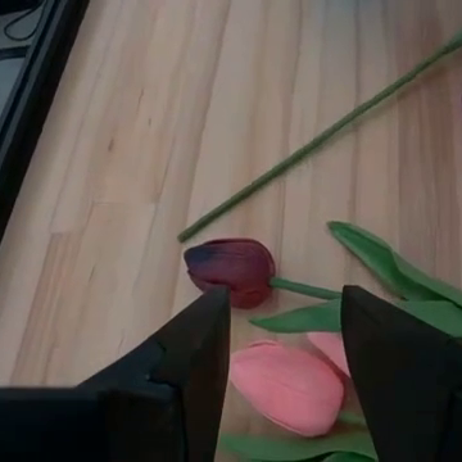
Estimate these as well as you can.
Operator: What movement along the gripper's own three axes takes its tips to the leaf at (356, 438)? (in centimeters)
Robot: To get to the leaf at (356, 438): 3 centimetres to the right, 8 centimetres down and 3 centimetres forward.
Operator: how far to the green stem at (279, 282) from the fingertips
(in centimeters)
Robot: It's 9 centimetres.
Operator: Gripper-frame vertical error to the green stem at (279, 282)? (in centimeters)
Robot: The TCP, moving up or down in the gripper's frame to center on the green stem at (279, 282), needs to go 4 centimetres down.
